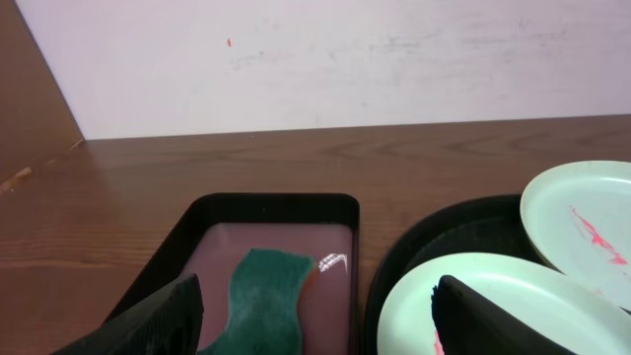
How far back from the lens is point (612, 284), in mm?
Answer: 262 mm
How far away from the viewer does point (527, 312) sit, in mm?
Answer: 252 mm
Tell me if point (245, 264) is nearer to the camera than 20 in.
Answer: yes
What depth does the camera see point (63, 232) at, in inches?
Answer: 15.8 in
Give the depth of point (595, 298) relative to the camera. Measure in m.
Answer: 0.240 m
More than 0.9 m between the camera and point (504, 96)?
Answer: no
